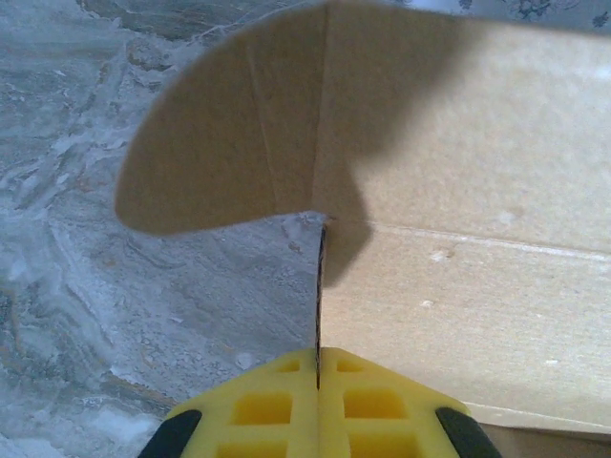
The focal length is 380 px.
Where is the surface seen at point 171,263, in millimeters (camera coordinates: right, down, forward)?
(-98, 24, 265)

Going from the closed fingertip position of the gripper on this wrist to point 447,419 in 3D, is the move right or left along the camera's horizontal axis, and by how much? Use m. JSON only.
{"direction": "right", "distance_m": 0.020}

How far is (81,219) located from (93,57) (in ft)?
0.543

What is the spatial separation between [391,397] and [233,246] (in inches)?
8.37

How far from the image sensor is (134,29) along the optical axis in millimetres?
354

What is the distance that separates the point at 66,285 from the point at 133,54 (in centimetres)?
21.6

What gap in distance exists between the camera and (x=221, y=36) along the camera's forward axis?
0.347m

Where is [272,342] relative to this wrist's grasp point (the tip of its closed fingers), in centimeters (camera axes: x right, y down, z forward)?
(-2.6, 3.8, 15.1)

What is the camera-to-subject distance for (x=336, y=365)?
81mm

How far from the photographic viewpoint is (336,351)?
0.085m

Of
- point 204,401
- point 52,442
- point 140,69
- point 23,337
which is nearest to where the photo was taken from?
point 204,401

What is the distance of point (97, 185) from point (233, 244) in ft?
0.397

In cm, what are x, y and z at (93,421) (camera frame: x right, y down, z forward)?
(-13.3, 11.8, 22.7)

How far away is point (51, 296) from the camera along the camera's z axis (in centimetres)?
25.7

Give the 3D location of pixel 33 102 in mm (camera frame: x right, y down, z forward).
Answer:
(-240, -111, 322)

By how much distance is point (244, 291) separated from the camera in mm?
256

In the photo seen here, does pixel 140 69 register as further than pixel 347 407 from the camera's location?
Yes

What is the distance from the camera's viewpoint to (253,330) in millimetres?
246

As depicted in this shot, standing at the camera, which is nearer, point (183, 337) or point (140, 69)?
point (183, 337)

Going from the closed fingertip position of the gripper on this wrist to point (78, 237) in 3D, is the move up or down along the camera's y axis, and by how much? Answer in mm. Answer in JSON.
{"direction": "up", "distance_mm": 30}

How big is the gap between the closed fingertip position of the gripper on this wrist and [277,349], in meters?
0.156

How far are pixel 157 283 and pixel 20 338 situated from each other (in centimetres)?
9.4

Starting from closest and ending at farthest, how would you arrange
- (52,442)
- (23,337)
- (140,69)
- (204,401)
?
1. (204,401)
2. (52,442)
3. (23,337)
4. (140,69)

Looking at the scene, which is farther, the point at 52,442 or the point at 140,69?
the point at 140,69

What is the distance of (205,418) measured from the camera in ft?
0.202

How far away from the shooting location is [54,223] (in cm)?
27.8

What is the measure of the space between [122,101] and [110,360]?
8.41 inches
